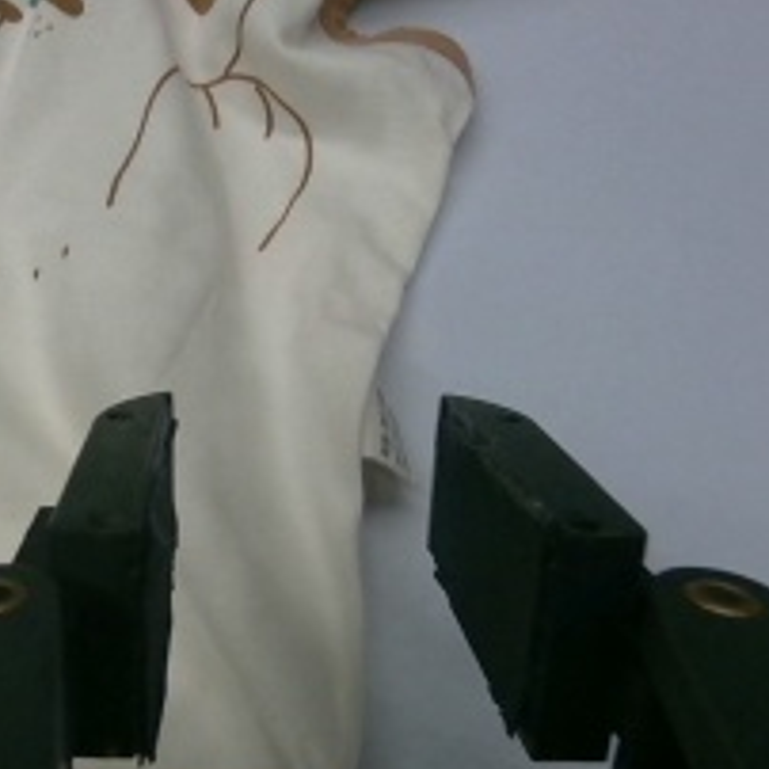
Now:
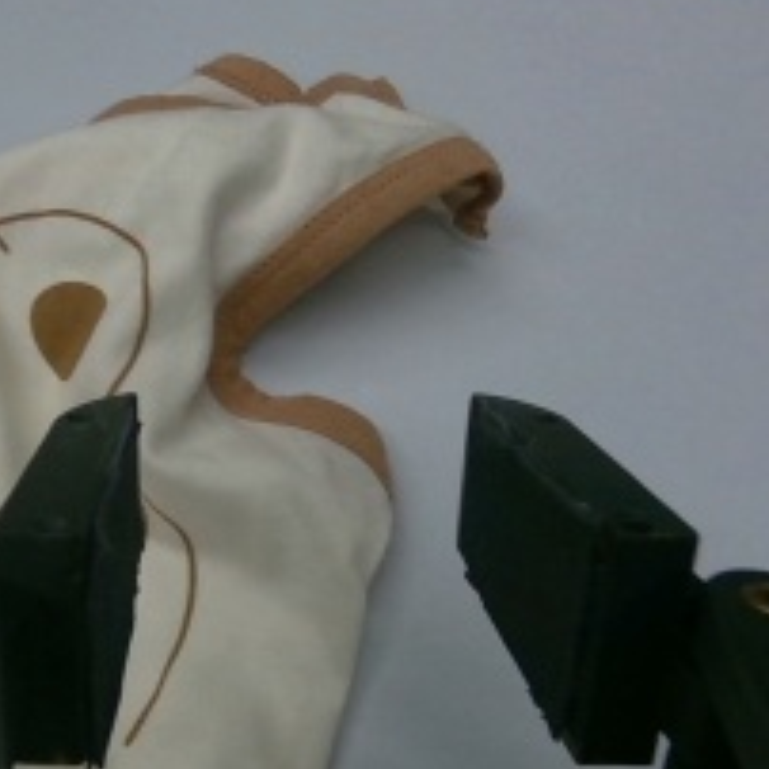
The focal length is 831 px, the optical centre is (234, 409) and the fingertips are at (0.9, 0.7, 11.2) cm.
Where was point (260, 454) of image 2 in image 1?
[368, 53]
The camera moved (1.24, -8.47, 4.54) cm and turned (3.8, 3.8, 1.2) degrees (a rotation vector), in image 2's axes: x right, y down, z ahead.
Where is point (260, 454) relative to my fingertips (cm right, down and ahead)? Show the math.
Match in image 1: (368, 53)
Lens distortion: small
Corrected for the turn = (368, 53) rotated by (-3.8, -3.8, -1.2) degrees = (303, 117)
Shift in y = 117 - 454 = -337 px
Pixels from centre = 117 - 409 = -292 px
Depth = (focal length * move down - pixels from centre * move ahead) / shift = (831 * (-8.47) - (-292) * 4.54) / (-337) = (-7038.57 - (-1325.68)) / (-337) = -5712.89 / (-337) = 17.0 cm
Right of the camera = (x - centre x) * depth / focal length = (260 - 234) * 17.0 / 831 = 0.5 cm
Down from the camera = (y - centre y) * depth / focal length = (454 - 409) * 17.0 / 831 = 0.9 cm
Offset = (right, down, depth) - fingertips = (0.5, 0.9, 17.0) - (0.9, 0.7, 11.2) = (-0.4, 0.2, 5.8) cm
Between the fingers? no
